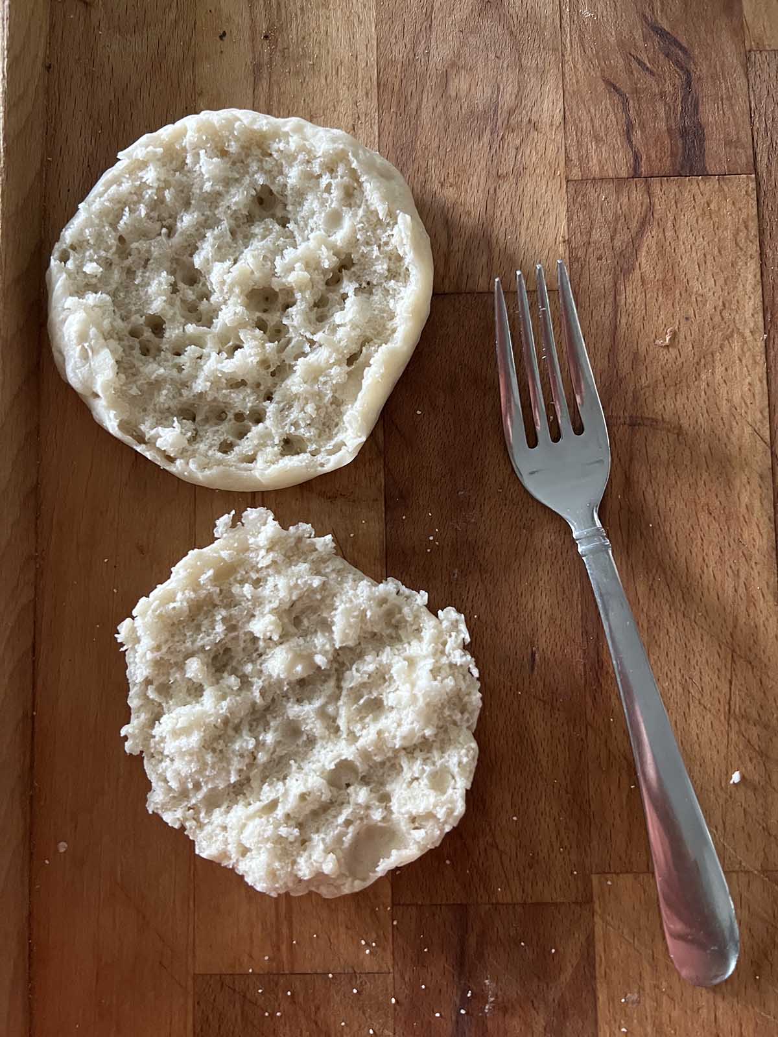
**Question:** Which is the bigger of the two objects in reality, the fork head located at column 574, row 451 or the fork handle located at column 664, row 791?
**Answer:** The fork handle

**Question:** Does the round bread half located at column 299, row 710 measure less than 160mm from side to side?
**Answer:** Yes

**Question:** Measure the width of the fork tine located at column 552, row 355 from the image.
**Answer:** Roughly 3mm

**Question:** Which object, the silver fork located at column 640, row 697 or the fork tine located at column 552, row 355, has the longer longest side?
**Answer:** The silver fork

